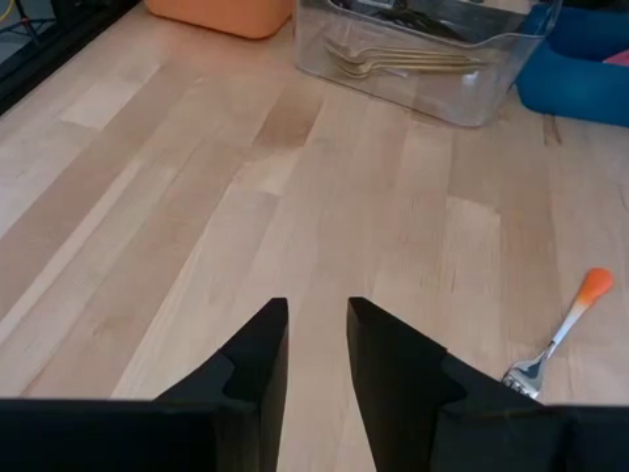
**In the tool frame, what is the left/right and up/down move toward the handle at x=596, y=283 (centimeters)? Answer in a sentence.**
The sideways and vertical offset from the gripper's axis to the handle at x=596, y=283 is 24.1 cm right and 8.9 cm down.

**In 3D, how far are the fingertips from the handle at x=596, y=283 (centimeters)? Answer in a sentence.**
Right now, the handle at x=596, y=283 is 32.7 cm from the gripper tips.

